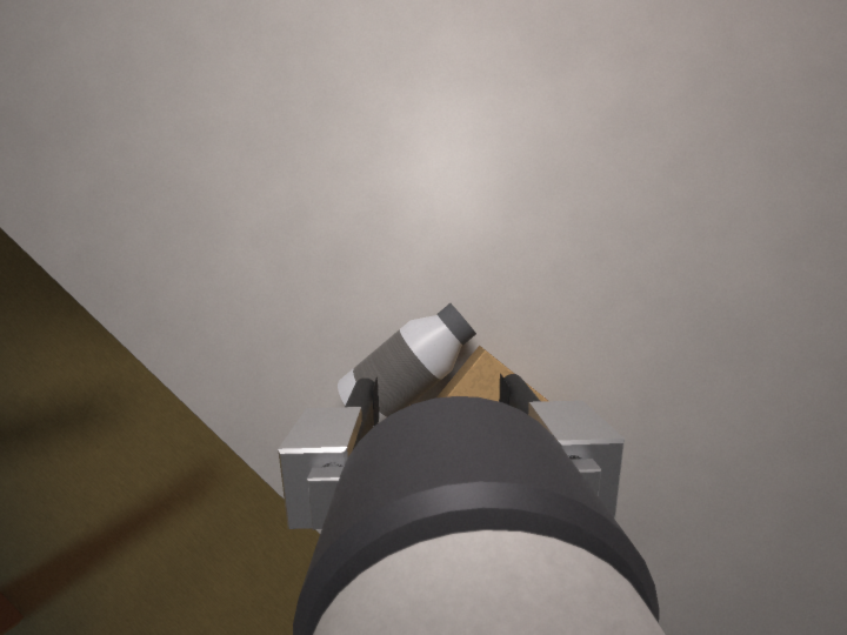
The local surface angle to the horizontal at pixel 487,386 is 0°.
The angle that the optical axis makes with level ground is 85°.
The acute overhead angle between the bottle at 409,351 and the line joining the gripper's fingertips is 39°.
